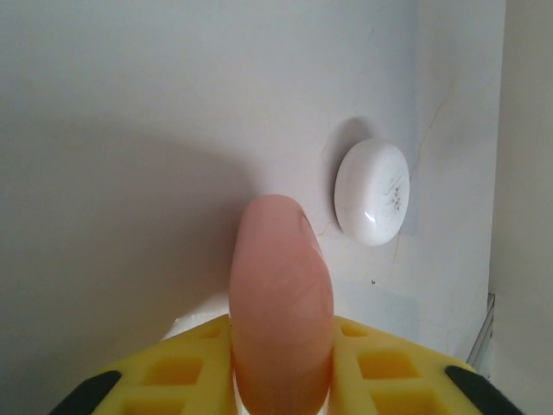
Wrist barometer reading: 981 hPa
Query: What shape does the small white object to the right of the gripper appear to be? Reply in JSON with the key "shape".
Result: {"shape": "oval"}
Query: between the spot at pixel (179, 36) and the white round puck seen at (371, 192) which is further from camera
Result: white round puck seen at (371, 192)
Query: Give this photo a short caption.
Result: Gripper above a pale surface
Query: What's the distance to the spot at pixel (372, 279) from the camera position (centimetres)? Leave out the unit.
Result: 19.2
Query: Compute the depth of the charging case seen at (281, 303) in camera coordinates. (Unit: centimetres) Leave out the unit.
Result: 5.8
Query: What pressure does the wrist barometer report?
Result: 981 hPa
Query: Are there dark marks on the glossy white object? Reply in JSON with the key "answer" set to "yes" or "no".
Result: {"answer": "yes"}
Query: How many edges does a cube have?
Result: A cube has 12 edges.
